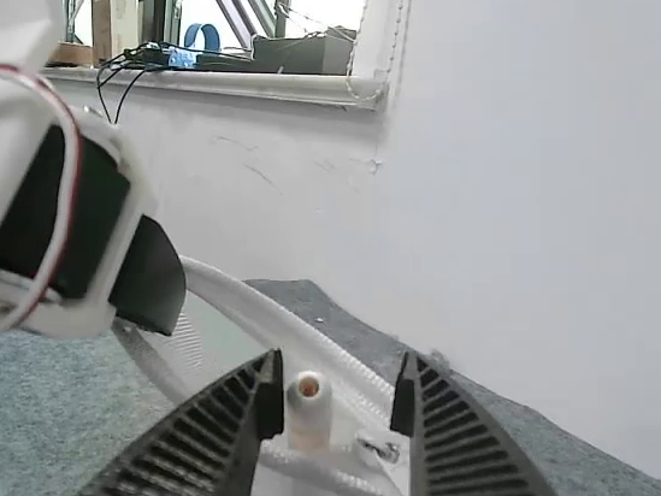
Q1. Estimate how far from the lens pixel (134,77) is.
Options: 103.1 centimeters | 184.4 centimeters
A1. 103.1 centimeters

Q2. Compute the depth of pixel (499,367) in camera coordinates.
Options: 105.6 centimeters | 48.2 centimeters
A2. 48.2 centimeters

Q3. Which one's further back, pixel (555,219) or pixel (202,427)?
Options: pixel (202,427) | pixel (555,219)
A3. pixel (555,219)

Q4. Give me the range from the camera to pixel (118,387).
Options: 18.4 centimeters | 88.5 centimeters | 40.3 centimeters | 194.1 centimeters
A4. 40.3 centimeters

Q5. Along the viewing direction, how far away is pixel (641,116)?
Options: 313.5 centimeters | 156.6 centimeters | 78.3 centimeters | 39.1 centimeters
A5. 39.1 centimeters

